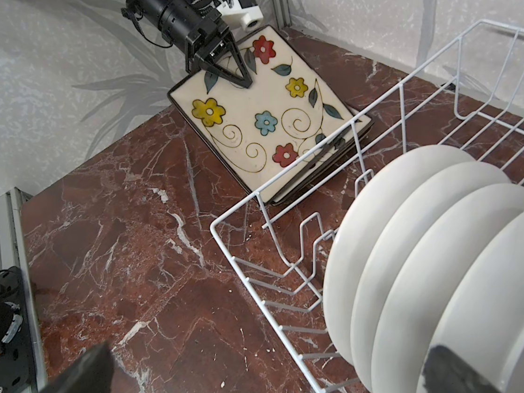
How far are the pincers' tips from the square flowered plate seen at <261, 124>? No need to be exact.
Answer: about 0.43m
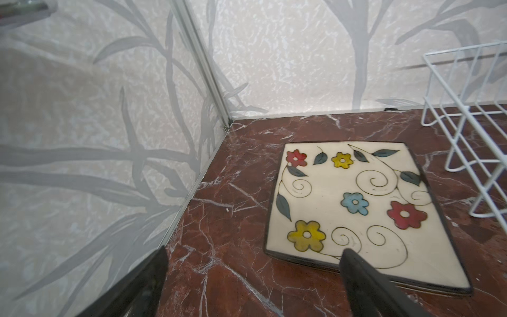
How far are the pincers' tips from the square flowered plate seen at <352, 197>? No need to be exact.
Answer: about 0.23m
